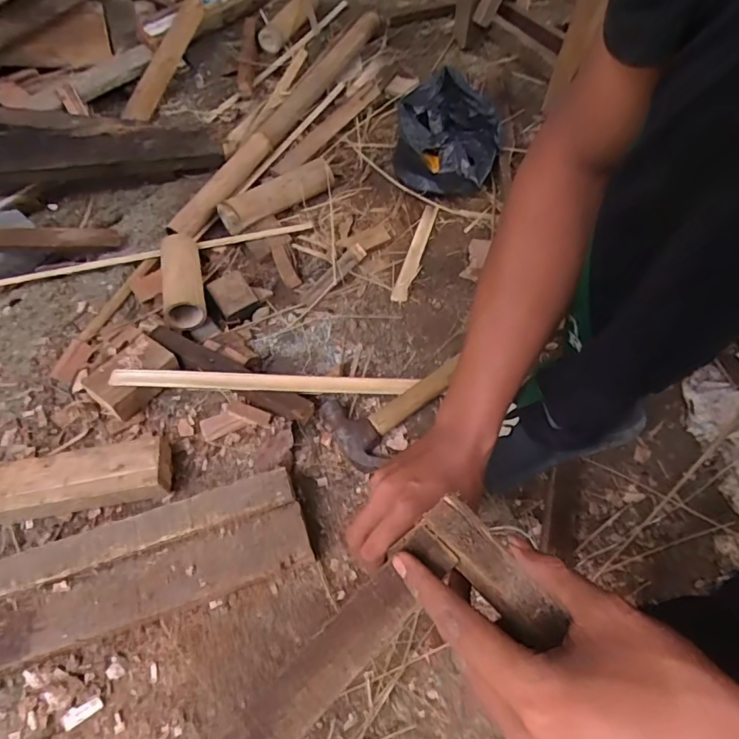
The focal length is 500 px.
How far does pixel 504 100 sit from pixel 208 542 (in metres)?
0.905

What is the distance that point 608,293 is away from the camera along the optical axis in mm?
356

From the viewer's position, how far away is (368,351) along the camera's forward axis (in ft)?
2.329

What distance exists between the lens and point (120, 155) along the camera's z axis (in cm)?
73.6

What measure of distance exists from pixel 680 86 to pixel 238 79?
0.959 metres

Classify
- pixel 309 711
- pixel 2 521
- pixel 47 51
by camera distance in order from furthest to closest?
pixel 47 51
pixel 2 521
pixel 309 711

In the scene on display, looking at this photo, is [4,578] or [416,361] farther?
[416,361]

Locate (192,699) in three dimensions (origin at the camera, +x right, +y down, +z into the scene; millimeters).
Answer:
(-173, 323, 486)

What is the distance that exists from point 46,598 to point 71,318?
38.1 centimetres

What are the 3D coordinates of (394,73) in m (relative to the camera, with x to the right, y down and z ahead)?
(0.052, -0.613, 1.029)

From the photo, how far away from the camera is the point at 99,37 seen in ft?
3.013

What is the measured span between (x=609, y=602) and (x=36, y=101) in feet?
3.399

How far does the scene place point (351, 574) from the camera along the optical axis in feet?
1.785

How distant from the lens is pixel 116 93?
89.6cm

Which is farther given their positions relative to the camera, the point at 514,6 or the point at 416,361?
the point at 514,6

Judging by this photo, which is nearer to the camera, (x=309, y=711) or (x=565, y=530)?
(x=309, y=711)

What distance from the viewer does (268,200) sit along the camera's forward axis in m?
0.768

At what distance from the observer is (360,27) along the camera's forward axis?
1.100 metres

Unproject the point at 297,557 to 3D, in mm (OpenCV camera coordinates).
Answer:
(-75, 197, 519)

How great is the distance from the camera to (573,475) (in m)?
0.577

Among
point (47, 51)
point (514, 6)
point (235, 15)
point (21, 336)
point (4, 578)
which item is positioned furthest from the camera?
point (235, 15)

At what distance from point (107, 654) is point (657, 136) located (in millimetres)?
628

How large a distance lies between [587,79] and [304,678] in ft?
1.252
